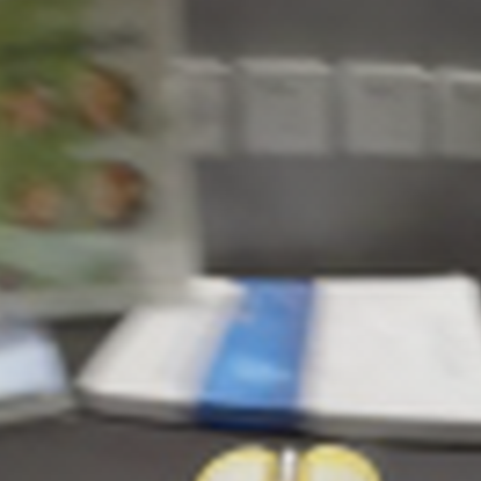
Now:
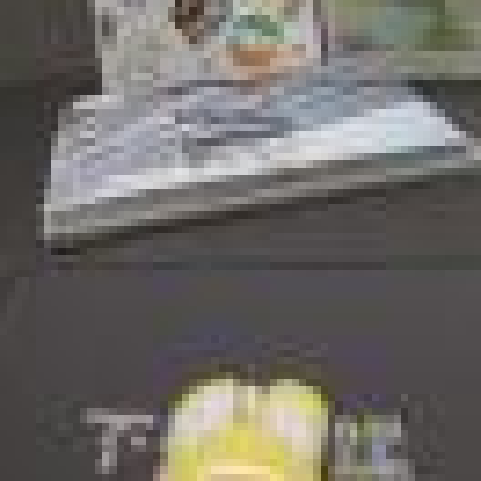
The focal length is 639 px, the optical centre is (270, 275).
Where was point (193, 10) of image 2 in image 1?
out of view
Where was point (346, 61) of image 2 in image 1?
out of view
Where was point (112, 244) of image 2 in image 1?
out of view
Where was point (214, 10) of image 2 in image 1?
out of view
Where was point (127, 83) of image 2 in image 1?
out of view
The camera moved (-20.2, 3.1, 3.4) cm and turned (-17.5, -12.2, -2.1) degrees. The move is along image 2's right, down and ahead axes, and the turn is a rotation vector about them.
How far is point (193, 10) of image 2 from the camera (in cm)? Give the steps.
In image 1: out of view, so can't triangulate
Depth by eye ≈ 56.1 cm
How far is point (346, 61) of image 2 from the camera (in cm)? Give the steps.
In image 1: out of view, so can't triangulate
Depth by eye ≈ 55.3 cm
